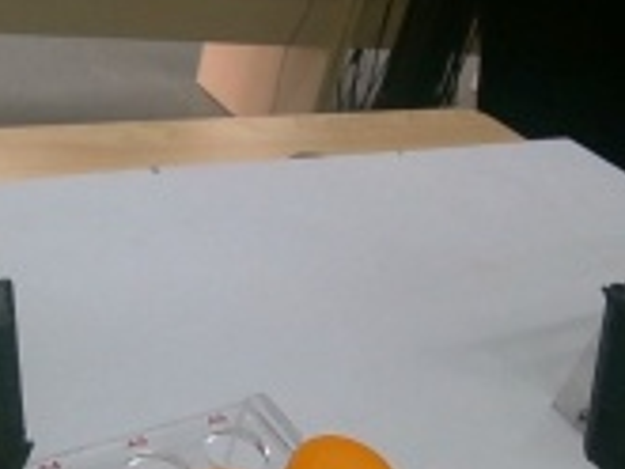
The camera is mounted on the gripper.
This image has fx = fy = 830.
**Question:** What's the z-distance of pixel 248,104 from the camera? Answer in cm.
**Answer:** Roughly 224.6 cm.

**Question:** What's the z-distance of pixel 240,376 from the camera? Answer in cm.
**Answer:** Roughly 34.9 cm.

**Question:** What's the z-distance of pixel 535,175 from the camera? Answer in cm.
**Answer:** Roughly 63.8 cm.

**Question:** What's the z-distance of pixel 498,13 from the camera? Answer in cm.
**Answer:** Roughly 165.1 cm.

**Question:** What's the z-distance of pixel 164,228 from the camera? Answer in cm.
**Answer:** Roughly 43.4 cm.

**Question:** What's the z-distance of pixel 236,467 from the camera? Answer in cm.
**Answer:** Roughly 20.7 cm.

